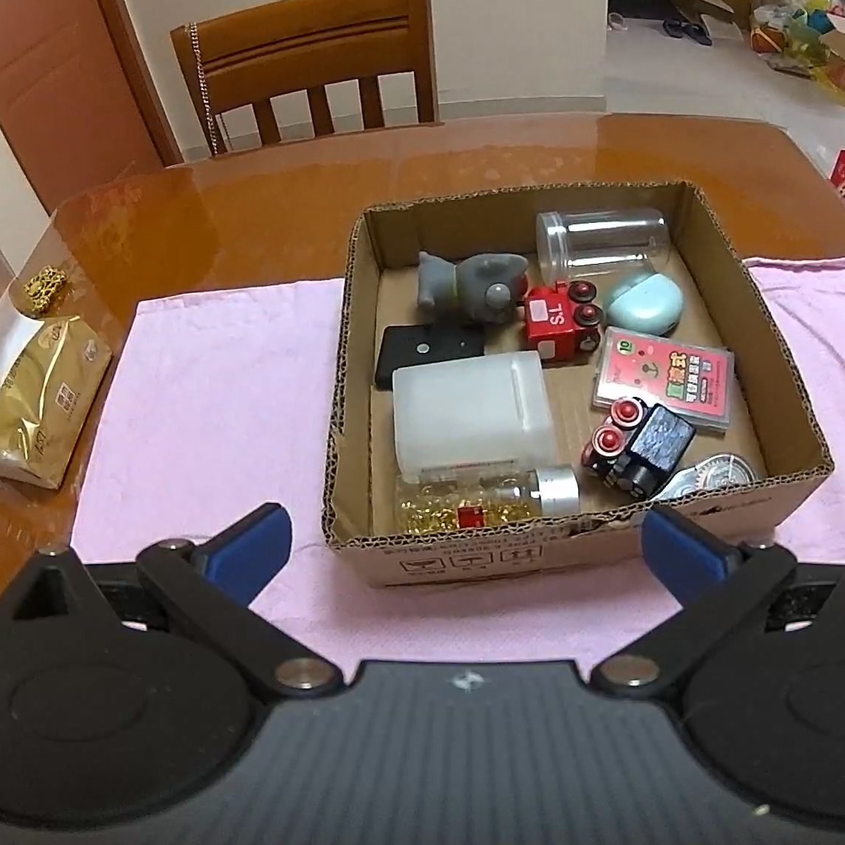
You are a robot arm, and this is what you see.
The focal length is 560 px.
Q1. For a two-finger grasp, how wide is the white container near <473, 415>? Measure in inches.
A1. Maybe 3.2 inches.

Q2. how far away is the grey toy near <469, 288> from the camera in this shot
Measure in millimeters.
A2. I'd say 345 millimeters.

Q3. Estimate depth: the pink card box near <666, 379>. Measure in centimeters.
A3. I'd estimate 32.3 centimeters.

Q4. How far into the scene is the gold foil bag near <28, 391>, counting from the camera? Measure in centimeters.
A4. 31.8 centimeters, roughly.

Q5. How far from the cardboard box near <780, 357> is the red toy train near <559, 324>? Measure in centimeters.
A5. My estimate is 13.6 centimeters.

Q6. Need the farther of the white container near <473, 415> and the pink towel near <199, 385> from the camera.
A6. I think the pink towel.

